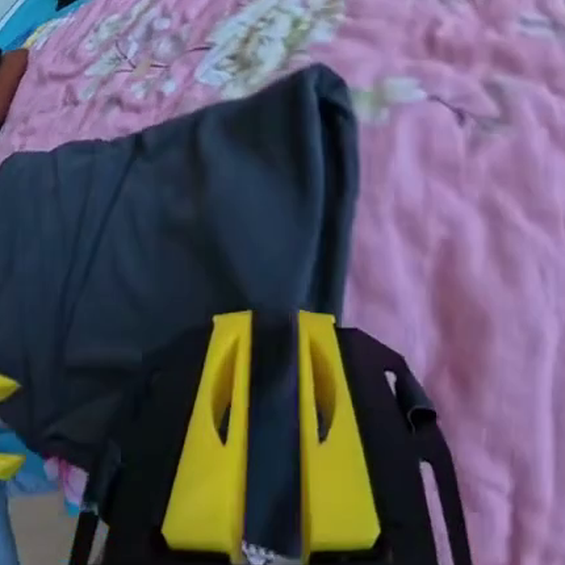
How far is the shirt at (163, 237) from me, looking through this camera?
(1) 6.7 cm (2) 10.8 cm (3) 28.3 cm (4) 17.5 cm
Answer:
3
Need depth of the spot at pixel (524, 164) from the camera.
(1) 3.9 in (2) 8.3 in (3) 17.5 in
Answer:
2
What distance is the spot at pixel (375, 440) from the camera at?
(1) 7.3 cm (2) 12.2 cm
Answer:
1
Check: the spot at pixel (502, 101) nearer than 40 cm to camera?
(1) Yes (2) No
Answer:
1
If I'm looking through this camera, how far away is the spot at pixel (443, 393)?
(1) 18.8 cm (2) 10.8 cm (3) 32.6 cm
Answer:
1
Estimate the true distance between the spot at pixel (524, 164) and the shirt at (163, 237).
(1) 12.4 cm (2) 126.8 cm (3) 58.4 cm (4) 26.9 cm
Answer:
4
